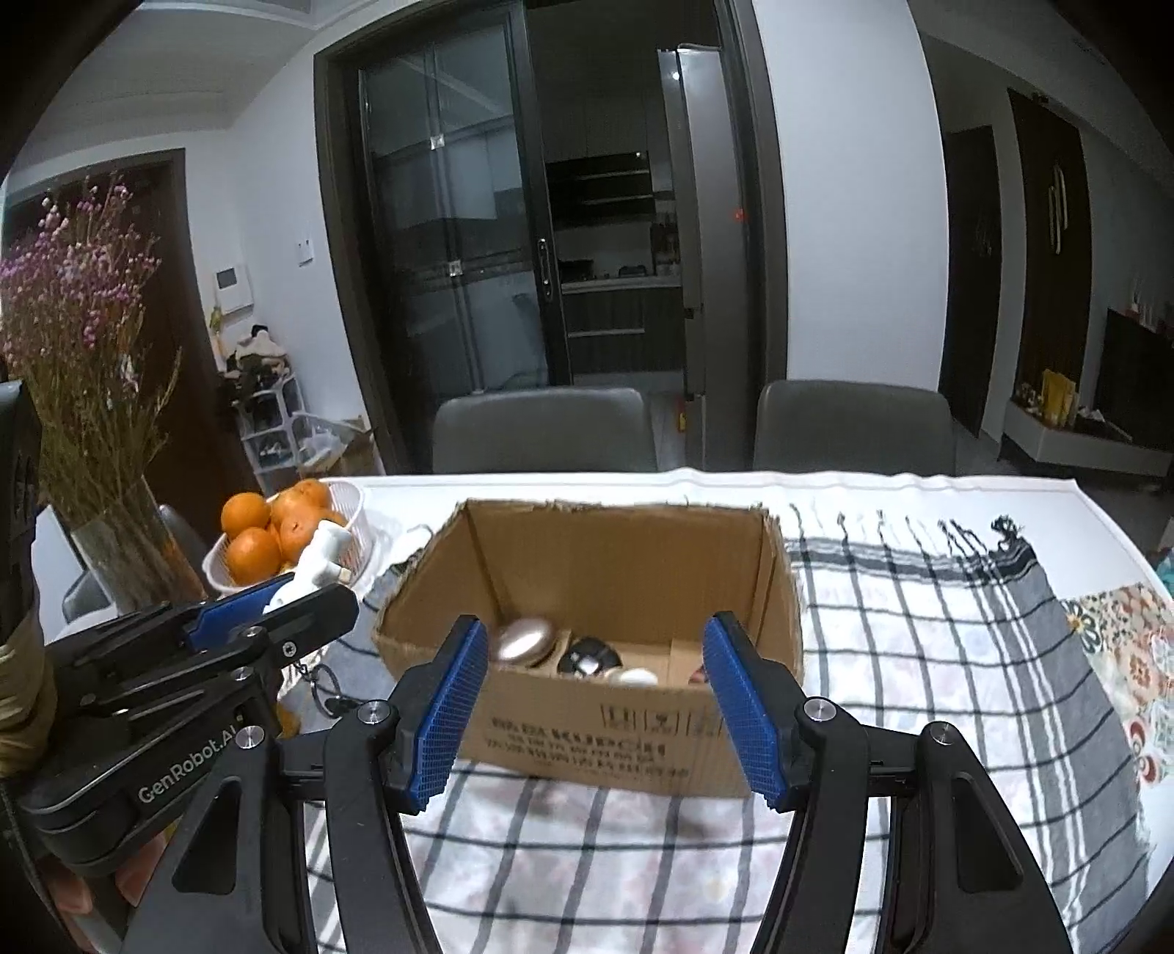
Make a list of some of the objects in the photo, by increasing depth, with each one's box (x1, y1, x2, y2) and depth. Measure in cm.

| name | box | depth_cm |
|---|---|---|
| cardboard box | [375, 500, 802, 797] | 34.1 |
| black round object | [557, 637, 622, 678] | 34.5 |
| orange fruit | [280, 501, 324, 563] | 42.5 |
| orange fruit | [271, 485, 309, 530] | 46.1 |
| orange fruit | [221, 492, 270, 540] | 47.7 |
| orange fruit | [293, 478, 332, 509] | 55.4 |
| white plastic basket | [203, 479, 373, 595] | 57.6 |
| gray chair | [754, 380, 955, 476] | 62.8 |
| gray chair | [432, 387, 657, 473] | 68.2 |
| silver refrigerator | [659, 46, 756, 471] | 162.8 |

